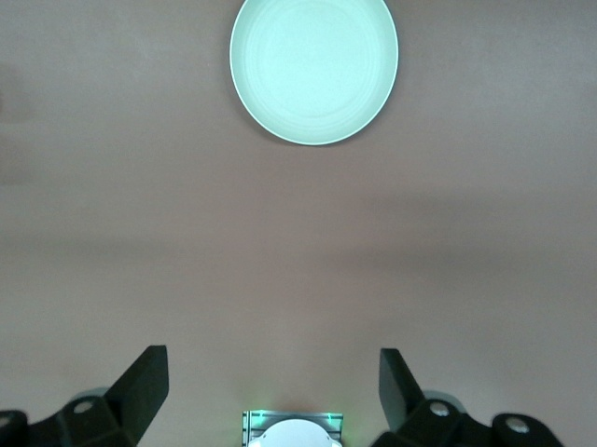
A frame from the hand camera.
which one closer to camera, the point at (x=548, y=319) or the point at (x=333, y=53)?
The point at (x=333, y=53)

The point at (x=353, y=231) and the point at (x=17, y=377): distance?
26.4 inches

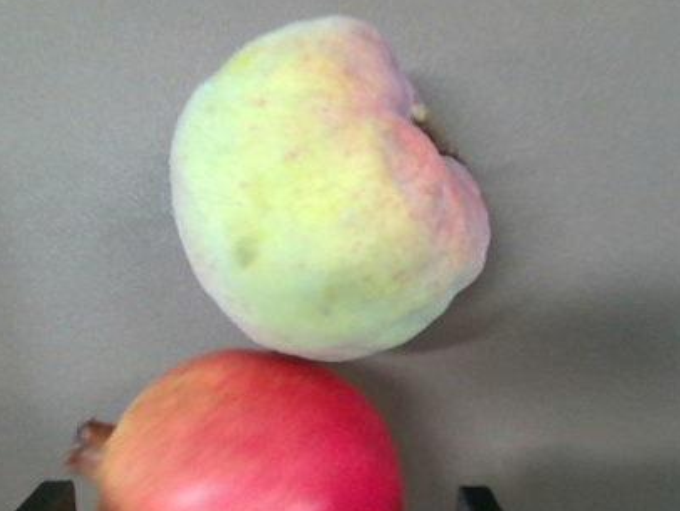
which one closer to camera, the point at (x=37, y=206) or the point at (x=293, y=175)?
The point at (x=293, y=175)

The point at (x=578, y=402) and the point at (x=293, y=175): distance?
4.5 inches

